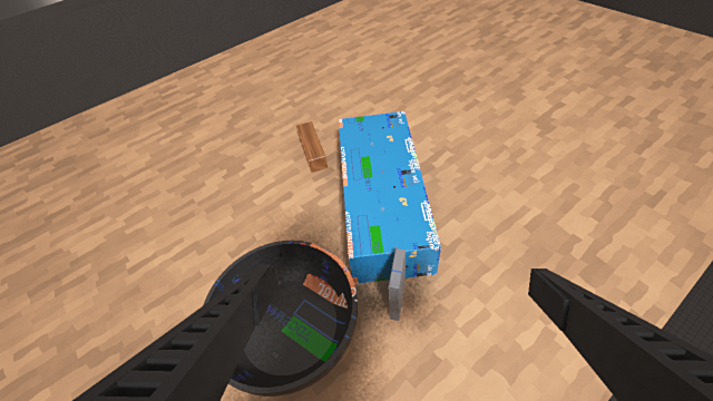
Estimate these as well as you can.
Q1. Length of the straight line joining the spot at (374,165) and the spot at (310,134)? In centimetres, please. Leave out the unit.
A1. 13.4

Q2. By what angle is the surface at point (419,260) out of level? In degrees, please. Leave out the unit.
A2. 90

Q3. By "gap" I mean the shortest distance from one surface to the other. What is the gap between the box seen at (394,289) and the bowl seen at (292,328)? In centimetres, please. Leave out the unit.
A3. 2.7

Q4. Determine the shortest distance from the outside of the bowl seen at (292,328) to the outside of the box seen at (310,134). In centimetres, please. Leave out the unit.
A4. 13.9

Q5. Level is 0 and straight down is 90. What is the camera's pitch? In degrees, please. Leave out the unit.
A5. 50

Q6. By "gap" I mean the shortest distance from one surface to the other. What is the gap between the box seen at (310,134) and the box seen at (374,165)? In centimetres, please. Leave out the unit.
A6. 2.2

